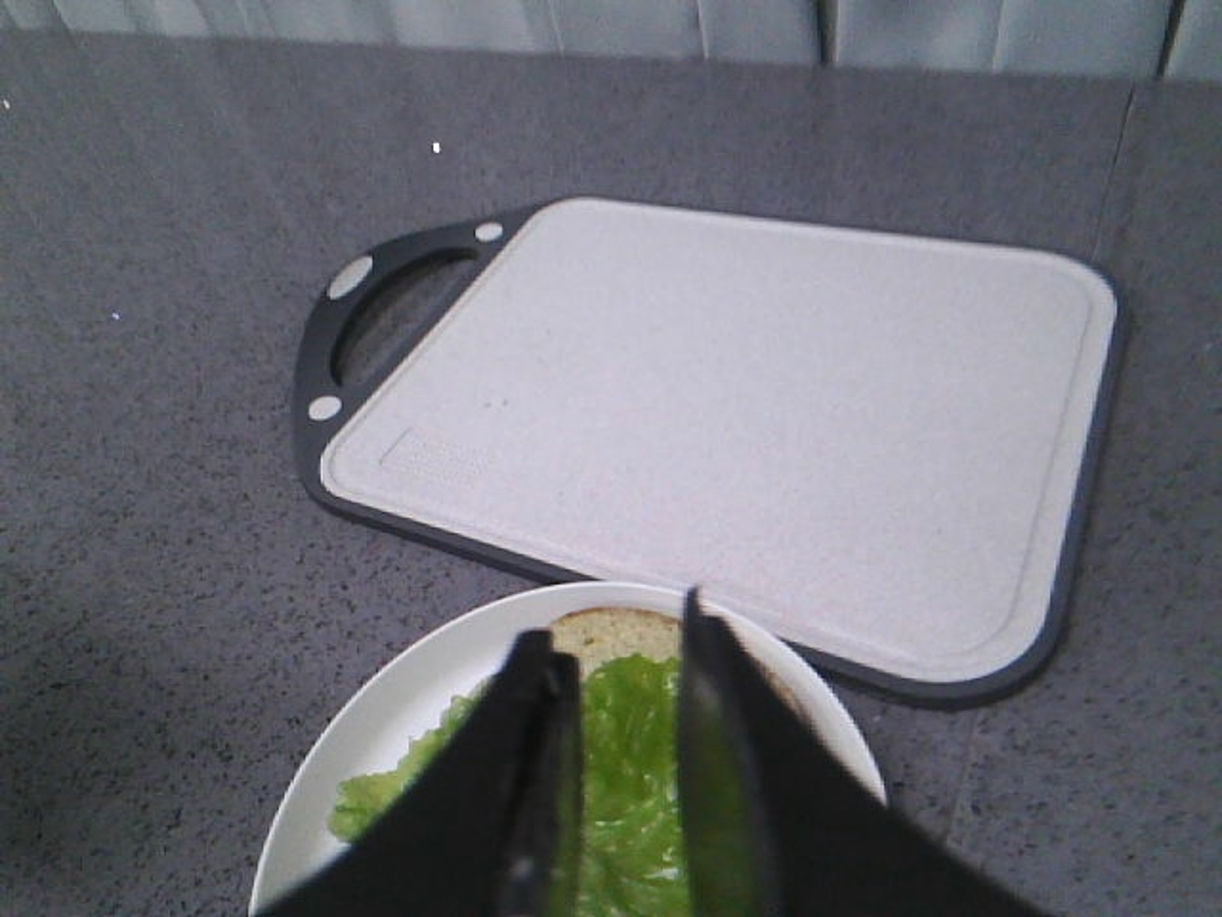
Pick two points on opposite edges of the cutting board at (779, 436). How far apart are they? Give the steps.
Actual span ≈ 35.7 cm
Edges: (303, 344), (1085, 496)
Apparent span = √((1085 − 303)² + (496 − 344)²) = 797 px
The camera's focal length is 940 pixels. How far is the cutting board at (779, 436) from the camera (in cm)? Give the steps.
Distance from the camera = focal length × actual span / apparent span = 940 × 35.7 / 797 = 42.1 cm
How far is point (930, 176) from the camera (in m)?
0.517
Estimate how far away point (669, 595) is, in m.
0.323
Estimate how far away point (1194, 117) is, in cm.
51.5
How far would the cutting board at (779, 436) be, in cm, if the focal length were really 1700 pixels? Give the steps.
Distance from the camera = focal length × actual span / apparent span = 1700 × 35.7 / 797 = 76.1 cm
